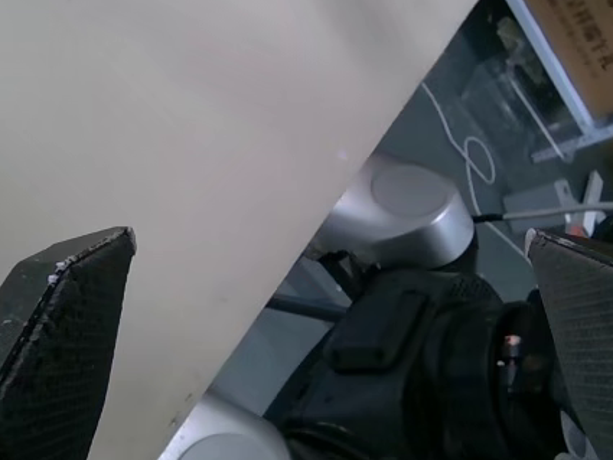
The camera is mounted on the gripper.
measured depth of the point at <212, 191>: 0.157 m
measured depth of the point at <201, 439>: 0.270 m
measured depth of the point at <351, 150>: 0.200 m
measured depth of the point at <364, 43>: 0.220 m
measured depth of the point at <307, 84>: 0.194 m
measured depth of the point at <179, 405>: 0.133 m
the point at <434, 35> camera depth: 0.256 m
